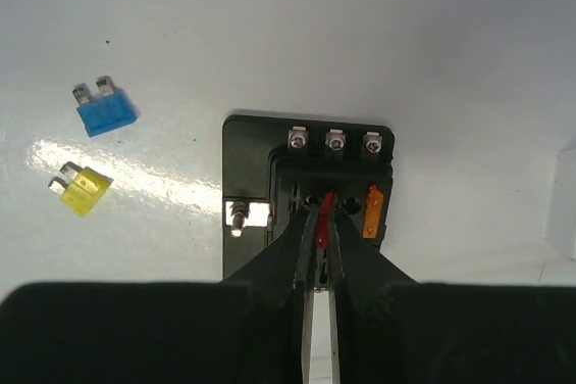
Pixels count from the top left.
The yellow fuse located at x=80, y=194 and the blue fuse located at x=109, y=112 sit about 4.1 cm from each other.
For the yellow fuse located at x=80, y=194, the width is 1.8 cm.
The distance between the camera and the yellow fuse located at x=80, y=194 comes out to 16.7 cm.
